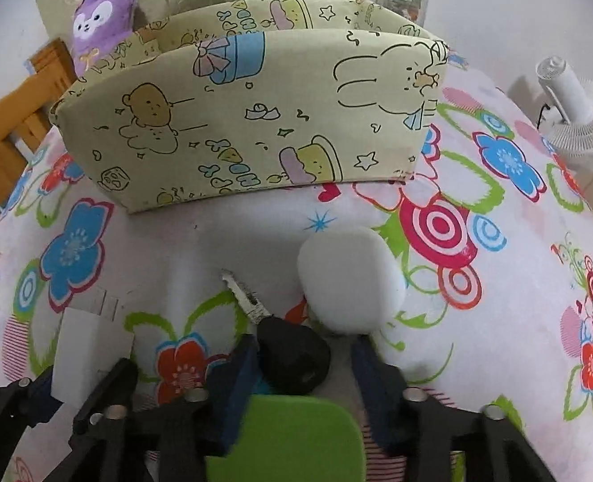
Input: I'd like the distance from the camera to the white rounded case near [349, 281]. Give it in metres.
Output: About 0.12 metres from the camera.
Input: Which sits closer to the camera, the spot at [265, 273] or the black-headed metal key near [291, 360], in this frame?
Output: Pretty sure it's the black-headed metal key near [291, 360].
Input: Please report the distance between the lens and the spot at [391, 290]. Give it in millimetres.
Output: About 112 millimetres.
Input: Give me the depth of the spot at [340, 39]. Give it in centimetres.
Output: Roughly 8 centimetres from the viewpoint.
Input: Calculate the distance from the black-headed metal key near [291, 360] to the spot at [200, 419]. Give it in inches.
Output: Around 2 inches.
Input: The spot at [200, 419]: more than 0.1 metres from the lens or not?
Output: No.
